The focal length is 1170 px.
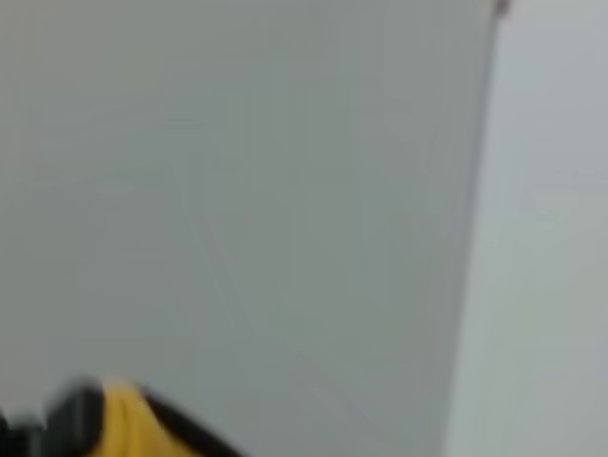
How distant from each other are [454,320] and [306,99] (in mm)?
204

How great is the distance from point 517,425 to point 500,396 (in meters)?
0.03

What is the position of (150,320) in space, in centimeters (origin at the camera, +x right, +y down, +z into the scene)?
(-10.3, 6.1, 77.9)

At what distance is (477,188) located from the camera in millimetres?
921

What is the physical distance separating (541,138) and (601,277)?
0.458 ft

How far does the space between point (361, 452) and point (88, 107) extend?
31.1 cm

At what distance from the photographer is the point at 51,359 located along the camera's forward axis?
2.434 feet

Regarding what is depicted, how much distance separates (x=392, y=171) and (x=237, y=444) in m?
0.24

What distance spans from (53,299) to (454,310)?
0.32 meters

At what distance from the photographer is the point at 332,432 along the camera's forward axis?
836 mm

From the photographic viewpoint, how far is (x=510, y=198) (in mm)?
878

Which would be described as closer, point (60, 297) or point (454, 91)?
point (60, 297)

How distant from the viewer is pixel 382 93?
0.91m

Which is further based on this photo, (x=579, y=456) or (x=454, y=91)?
(x=454, y=91)

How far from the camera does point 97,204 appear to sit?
0.77 metres

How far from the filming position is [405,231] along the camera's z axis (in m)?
0.90

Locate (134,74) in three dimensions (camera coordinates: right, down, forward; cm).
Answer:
(-11.5, -10.4, 80.3)

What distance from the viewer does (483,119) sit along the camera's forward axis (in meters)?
0.94

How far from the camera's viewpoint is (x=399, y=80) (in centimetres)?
91.6

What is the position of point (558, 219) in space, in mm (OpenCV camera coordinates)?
(179, -6, 826)
